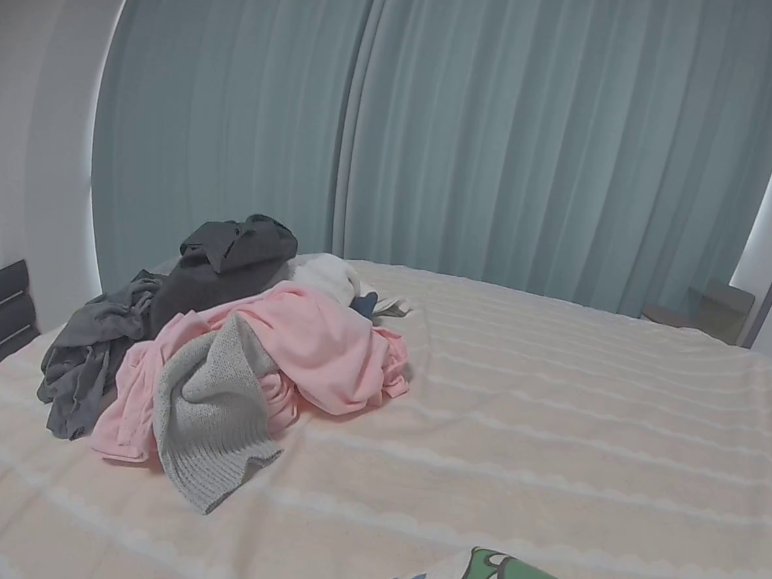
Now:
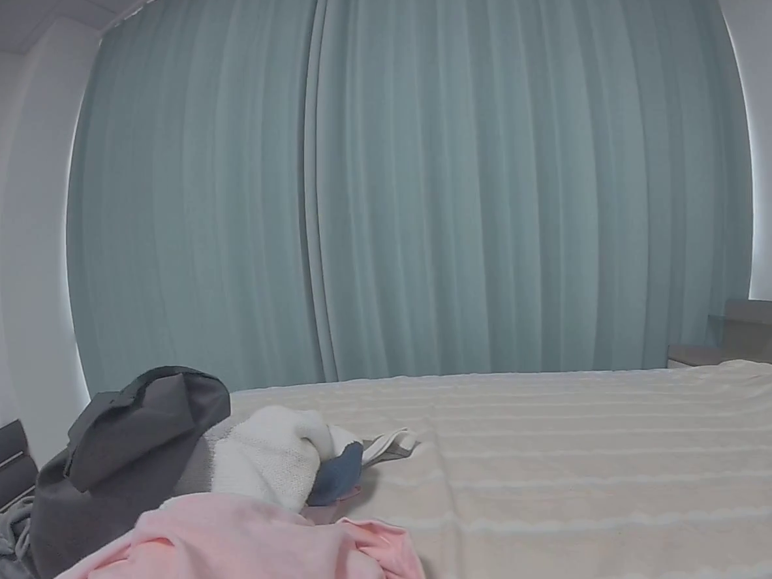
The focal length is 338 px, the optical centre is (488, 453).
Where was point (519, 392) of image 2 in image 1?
[497, 299]
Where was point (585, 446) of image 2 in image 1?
[528, 339]
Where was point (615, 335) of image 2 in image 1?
[599, 279]
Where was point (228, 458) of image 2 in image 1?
[304, 277]
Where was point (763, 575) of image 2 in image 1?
[604, 418]
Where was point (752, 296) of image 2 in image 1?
[732, 282]
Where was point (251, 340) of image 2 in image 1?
[270, 208]
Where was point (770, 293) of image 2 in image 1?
[747, 285]
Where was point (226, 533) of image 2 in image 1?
[326, 298]
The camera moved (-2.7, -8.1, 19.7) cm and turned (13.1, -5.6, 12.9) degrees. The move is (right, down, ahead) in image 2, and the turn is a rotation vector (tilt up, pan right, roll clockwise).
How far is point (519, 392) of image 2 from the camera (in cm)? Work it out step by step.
Match in image 1: (497, 299)
Lens distortion: too large to triangulate
Depth ≈ 73.5 cm
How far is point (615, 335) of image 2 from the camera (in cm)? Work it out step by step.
Match in image 1: (599, 279)
Lens distortion: too large to triangulate
Depth ≈ 120.4 cm
